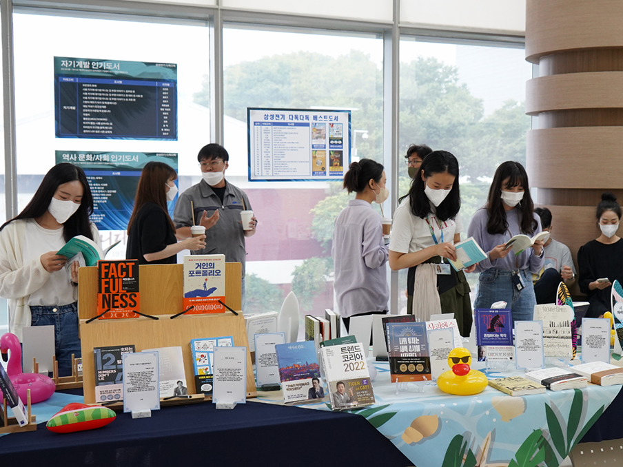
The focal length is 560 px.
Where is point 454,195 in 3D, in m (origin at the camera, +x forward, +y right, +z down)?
(2.80, 0.71, -0.19)

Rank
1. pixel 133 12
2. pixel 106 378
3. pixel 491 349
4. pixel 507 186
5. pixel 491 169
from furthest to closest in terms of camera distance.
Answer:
pixel 491 169 > pixel 133 12 > pixel 507 186 > pixel 491 349 > pixel 106 378

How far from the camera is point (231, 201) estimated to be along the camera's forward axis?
362 cm

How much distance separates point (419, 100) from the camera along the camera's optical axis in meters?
4.64

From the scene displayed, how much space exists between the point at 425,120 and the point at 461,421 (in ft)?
10.9

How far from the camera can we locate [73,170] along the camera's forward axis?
7.90ft

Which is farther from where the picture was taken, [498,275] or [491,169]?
[491,169]

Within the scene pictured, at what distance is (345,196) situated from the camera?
4.53 meters

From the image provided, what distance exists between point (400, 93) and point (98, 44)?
2.30 m

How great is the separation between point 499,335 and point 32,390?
1662mm

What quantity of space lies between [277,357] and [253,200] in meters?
2.53

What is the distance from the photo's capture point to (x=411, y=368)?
1.91 m

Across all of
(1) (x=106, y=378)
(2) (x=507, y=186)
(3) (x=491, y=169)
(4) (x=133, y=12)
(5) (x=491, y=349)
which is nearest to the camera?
(1) (x=106, y=378)

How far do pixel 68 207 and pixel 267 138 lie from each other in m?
2.13

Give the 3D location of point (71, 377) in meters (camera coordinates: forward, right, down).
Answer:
(1.98, -0.85, 0.51)

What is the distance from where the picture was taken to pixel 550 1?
380cm

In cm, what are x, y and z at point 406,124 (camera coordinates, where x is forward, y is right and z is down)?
(461, 79, -90)

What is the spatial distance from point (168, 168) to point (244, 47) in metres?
1.47

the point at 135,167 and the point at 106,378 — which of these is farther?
the point at 135,167

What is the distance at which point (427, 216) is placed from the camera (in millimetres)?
2766

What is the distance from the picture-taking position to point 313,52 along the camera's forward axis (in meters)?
4.37

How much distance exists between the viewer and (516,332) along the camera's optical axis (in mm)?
2123
